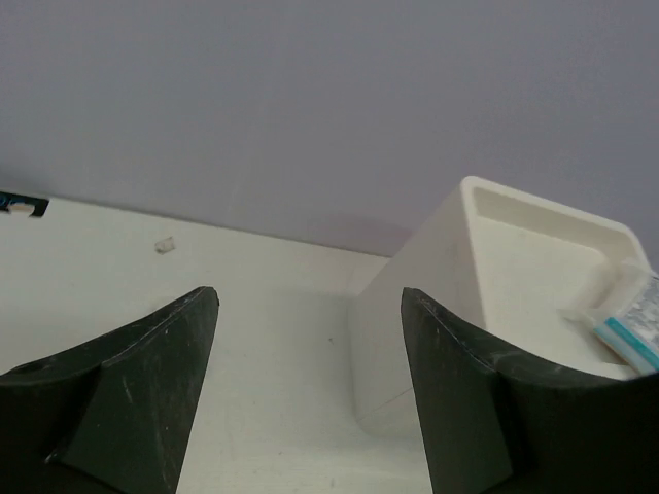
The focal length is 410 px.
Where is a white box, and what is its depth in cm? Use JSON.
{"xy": [505, 256], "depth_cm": 43.3}
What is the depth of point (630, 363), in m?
0.36
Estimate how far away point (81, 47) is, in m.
0.38
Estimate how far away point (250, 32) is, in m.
0.39
